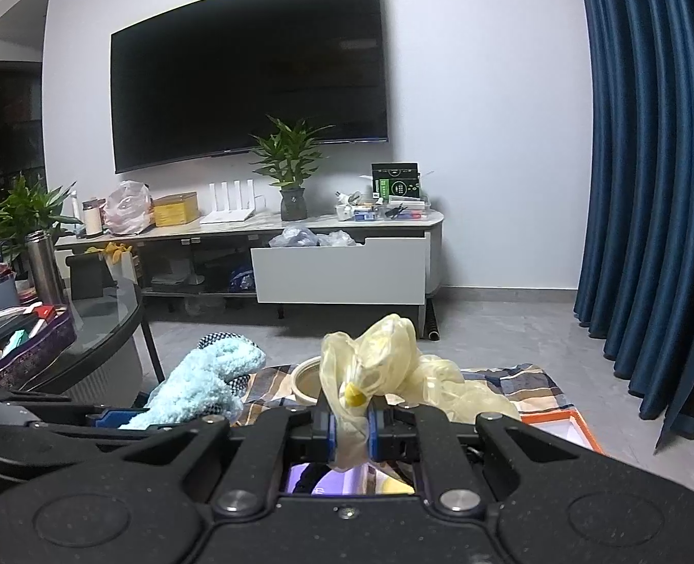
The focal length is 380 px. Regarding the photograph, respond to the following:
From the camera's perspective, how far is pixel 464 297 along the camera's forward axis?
1772 mm

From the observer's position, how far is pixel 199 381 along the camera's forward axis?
198 millimetres

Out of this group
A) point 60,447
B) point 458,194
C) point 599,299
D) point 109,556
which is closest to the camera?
point 109,556

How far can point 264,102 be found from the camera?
1520 mm

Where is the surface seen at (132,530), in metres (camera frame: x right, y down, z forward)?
(-0.032, 0.036, 0.040)

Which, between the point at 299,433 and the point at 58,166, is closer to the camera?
the point at 299,433

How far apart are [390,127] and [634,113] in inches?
40.62

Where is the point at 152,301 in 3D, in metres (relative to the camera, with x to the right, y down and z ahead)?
(-1.076, 0.103, 1.894)

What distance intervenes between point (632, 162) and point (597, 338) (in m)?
0.73

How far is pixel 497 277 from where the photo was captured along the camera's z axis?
1720 millimetres

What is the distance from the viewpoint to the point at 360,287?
4.307 ft

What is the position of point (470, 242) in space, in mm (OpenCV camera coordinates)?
(570, -187, 1680)

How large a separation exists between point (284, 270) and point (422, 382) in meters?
1.23

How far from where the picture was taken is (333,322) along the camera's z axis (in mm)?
1635

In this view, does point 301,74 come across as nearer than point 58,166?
Yes

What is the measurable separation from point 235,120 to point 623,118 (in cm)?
161.9

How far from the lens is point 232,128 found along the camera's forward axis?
1579 millimetres

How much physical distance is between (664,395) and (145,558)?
4.138ft

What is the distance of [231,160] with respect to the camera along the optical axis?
167.8 centimetres

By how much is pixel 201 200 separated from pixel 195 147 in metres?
0.27

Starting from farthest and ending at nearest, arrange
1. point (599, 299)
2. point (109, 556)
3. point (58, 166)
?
point (58, 166) → point (599, 299) → point (109, 556)

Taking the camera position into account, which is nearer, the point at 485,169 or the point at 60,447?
the point at 60,447

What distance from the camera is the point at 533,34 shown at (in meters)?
1.27
